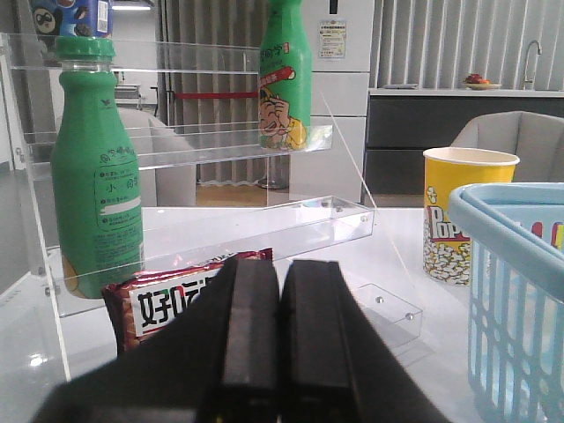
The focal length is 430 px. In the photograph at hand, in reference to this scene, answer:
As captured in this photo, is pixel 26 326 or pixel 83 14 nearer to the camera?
pixel 83 14

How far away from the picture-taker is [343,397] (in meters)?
0.068

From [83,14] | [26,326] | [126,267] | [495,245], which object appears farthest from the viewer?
[26,326]

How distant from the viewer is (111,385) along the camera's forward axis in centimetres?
6.2

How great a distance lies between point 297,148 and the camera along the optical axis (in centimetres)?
52.3

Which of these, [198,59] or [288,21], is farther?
[198,59]

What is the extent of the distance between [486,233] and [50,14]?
435 mm

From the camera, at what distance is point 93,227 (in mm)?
338

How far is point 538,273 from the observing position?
0.238 m

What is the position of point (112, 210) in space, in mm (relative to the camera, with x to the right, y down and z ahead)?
(-134, 14, 341)

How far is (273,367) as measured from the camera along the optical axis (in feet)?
0.246

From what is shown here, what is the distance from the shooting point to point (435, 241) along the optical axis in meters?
0.605

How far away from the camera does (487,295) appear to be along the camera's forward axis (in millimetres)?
340

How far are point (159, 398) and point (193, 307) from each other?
0.098ft

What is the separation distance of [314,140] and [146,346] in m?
0.475

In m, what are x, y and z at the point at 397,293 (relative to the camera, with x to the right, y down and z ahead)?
(0.155, 0.137, 0.587)

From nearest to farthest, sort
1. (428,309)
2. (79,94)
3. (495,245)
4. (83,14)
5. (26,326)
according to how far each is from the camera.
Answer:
(495,245) < (79,94) < (83,14) < (26,326) < (428,309)

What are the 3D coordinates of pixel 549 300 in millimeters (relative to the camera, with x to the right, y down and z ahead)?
(155, 63, 253)

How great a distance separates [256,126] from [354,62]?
3.034 meters

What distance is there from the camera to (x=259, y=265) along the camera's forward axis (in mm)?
113

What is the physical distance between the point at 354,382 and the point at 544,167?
69.34 inches

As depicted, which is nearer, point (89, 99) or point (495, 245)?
point (495, 245)

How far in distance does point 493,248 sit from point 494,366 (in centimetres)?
11.6
